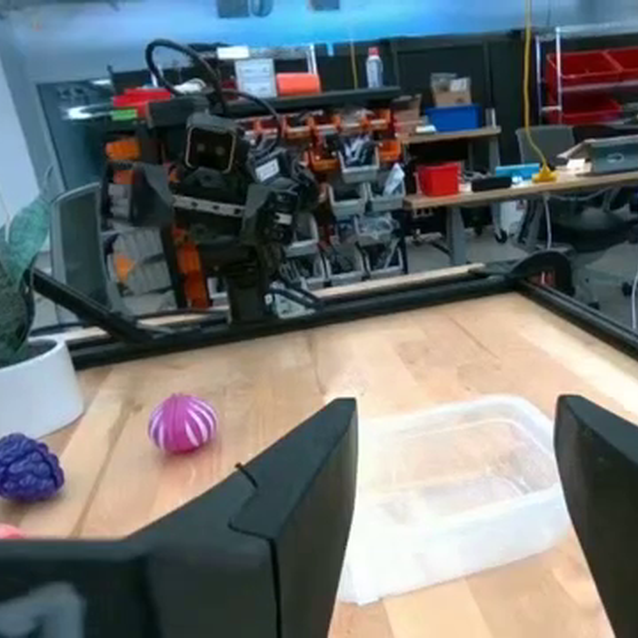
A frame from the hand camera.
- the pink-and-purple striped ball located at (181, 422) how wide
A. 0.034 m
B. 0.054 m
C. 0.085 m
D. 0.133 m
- B
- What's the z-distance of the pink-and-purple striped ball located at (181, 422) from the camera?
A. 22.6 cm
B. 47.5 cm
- B
